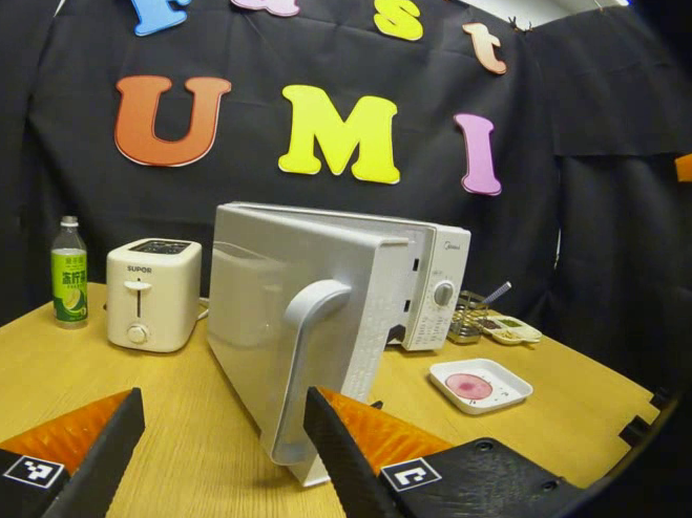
Seen from the camera, the spot at x=438, y=462 lies at a depth of 81 mm.
The z-distance from the camera to the plate at x=479, y=385 is 481 mm.
Of the spot at x=51, y=458 and the white toaster at x=154, y=292, the lower depth value goes to the spot at x=51, y=458.
The actual distance between the spot at x=438, y=462 and the plate at x=479, y=385 is close to 473 mm.
Relative to the camera, the green bottle at x=69, y=275 sits at a depth of 373 mm.
The spot at x=291, y=8 lies at roughly 773 mm from the camera.
From the lens, the spot at x=111, y=347 is about 382 mm away.
